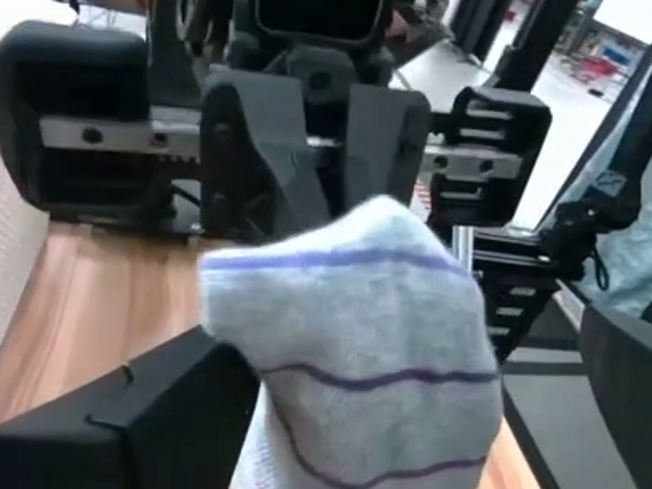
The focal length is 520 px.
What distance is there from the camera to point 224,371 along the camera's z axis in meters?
0.086

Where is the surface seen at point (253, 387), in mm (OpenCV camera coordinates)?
(-13, 27, 99)

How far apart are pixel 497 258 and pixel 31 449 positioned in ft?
2.474

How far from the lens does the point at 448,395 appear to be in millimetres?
96

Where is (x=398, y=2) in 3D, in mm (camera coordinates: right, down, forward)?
(28, -92, 195)

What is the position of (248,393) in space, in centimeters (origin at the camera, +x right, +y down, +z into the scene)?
(-1.4, 2.8, 9.7)

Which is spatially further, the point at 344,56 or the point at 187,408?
the point at 344,56

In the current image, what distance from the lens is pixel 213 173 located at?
0.571 feet

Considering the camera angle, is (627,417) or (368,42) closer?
(627,417)

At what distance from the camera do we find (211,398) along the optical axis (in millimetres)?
82

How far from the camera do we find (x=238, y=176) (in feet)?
0.575

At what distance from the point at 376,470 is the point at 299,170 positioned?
86 millimetres

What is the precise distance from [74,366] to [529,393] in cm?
174.3

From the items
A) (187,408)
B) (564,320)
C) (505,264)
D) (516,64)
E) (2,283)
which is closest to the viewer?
(187,408)

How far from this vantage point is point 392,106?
0.173m

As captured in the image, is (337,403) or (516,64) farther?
(516,64)

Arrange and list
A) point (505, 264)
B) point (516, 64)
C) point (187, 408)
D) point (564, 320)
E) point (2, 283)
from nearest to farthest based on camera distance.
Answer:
point (187, 408) < point (2, 283) < point (516, 64) < point (505, 264) < point (564, 320)

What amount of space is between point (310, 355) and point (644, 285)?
244.1cm

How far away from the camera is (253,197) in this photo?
17.9 cm

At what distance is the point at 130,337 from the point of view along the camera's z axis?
48.1 cm

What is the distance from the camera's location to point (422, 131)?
177 mm

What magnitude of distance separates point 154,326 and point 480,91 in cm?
39.7

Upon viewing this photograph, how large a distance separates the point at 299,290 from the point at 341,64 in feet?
0.393
